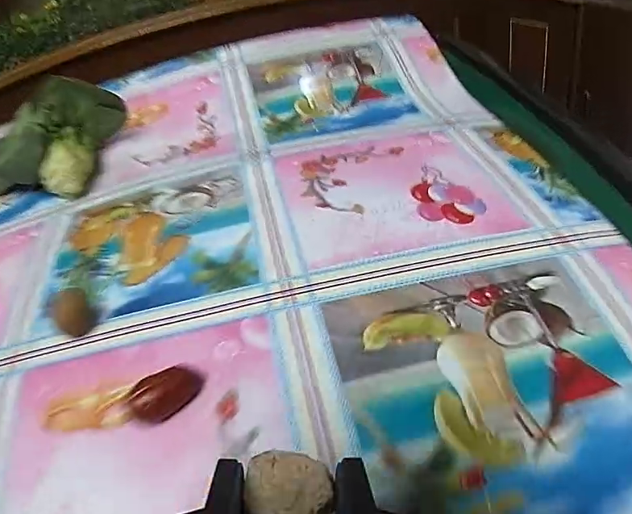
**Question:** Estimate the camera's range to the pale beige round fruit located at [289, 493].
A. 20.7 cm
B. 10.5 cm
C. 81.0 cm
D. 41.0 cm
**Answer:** B. 10.5 cm

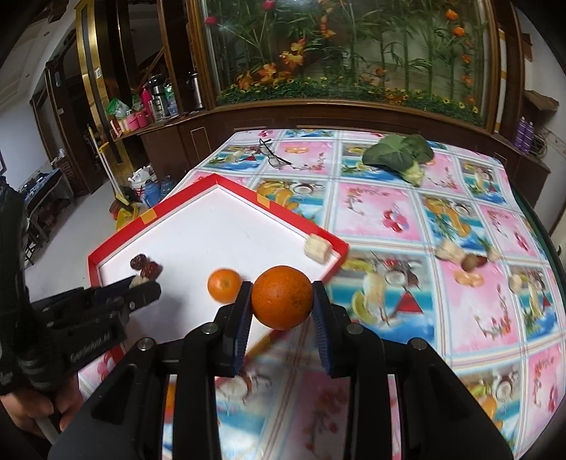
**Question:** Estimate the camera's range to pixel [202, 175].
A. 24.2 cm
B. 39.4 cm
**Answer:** B. 39.4 cm

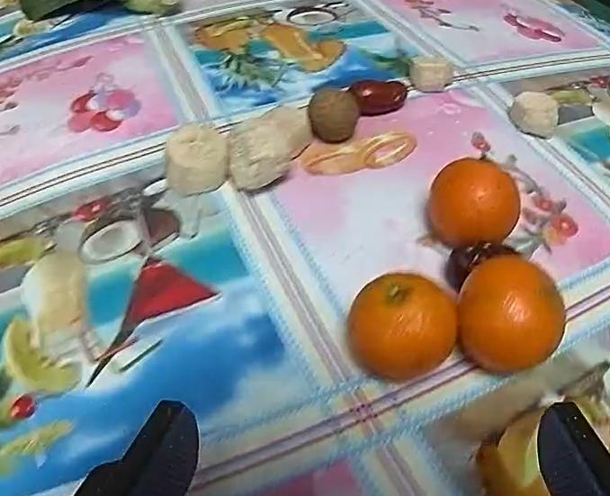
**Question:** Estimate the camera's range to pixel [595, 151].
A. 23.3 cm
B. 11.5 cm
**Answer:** A. 23.3 cm

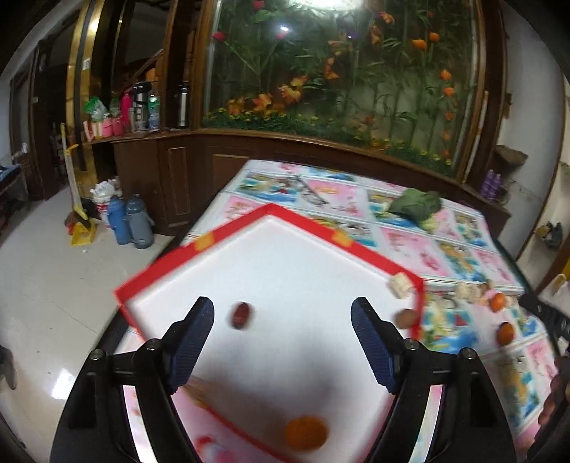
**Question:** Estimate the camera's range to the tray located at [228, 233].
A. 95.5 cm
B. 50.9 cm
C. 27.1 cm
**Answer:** C. 27.1 cm

